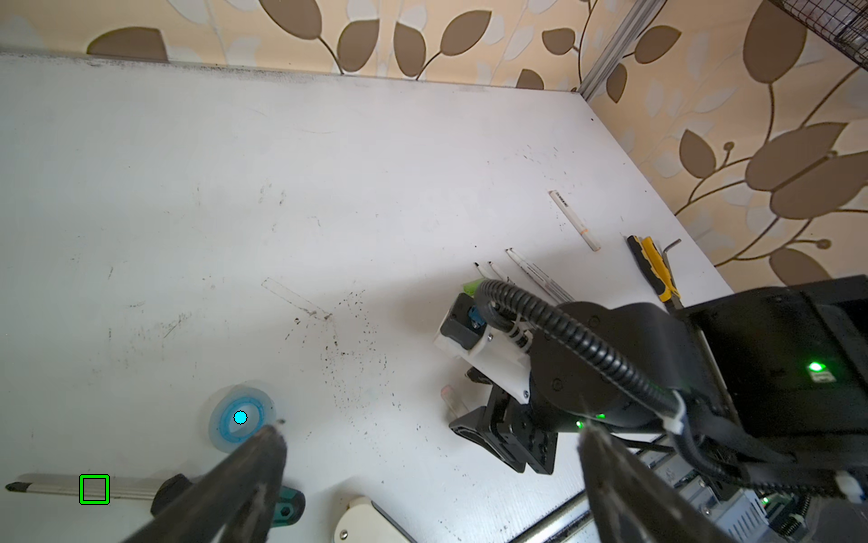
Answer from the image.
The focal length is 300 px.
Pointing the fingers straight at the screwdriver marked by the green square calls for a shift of 10.5 in to the left and 6.4 in down.
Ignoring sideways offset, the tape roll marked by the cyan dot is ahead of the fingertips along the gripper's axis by 5.4 in.
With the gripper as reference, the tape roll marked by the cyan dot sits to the left.
